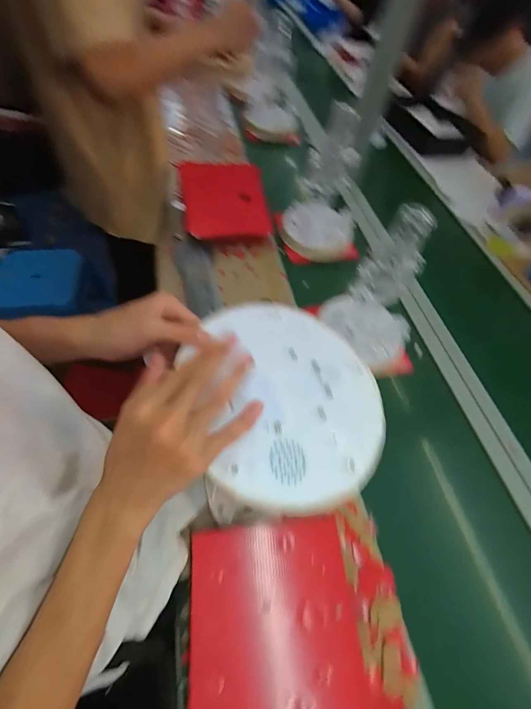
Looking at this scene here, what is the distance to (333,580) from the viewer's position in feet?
1.641

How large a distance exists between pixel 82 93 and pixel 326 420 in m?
0.764

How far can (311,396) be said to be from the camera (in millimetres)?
321

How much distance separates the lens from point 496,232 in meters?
0.983

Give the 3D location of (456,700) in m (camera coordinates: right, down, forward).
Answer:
(0.382, 0.691, 0.631)

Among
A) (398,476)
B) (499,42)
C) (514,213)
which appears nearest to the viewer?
(398,476)

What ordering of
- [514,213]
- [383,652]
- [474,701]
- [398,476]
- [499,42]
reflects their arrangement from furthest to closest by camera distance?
1. [499,42]
2. [514,213]
3. [398,476]
4. [474,701]
5. [383,652]

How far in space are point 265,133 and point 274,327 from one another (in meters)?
1.290

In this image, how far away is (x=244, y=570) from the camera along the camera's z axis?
463 mm

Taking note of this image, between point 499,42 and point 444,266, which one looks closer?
point 444,266

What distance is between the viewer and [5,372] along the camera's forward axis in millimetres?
239

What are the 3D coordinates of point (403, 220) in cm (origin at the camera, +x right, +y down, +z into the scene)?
(22.5, -21.7, 51.4)

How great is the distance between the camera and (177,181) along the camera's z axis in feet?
3.108

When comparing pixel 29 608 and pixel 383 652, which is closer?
pixel 29 608

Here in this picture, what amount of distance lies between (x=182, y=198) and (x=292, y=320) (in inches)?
33.32

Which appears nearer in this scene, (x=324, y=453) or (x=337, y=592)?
(x=324, y=453)

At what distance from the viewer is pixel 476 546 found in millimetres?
751

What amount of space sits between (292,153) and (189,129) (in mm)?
432

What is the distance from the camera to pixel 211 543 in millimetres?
475

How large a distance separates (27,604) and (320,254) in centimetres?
90.2

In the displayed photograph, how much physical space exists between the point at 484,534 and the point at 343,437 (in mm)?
708

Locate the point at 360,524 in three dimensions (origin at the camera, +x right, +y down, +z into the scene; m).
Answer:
(0.165, 0.295, 0.550)

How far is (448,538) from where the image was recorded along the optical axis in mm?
793
